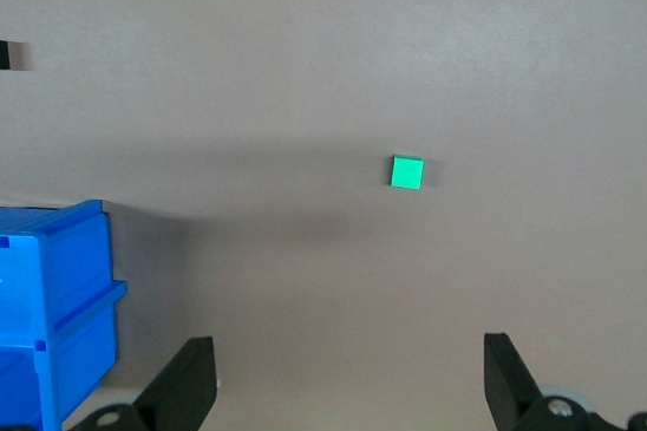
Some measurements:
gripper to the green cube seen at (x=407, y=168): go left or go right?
right
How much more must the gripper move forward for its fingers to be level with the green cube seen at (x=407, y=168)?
0.403 m
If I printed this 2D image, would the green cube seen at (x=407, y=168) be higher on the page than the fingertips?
yes
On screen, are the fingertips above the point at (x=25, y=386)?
yes
